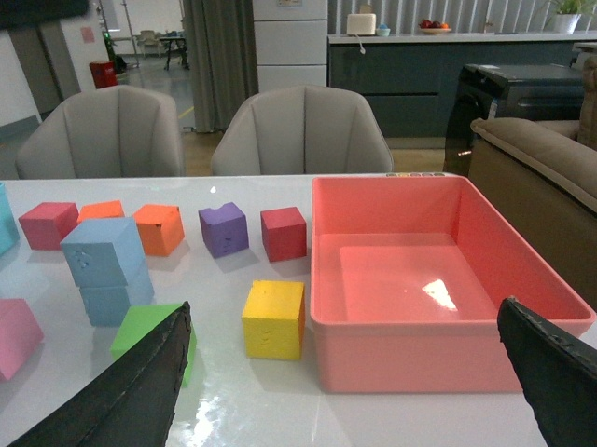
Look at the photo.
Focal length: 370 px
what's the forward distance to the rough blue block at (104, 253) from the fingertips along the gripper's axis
25.9 centimeters
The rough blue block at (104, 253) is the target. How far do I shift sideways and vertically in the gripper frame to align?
22.1 centimeters left and 15.7 centimeters down
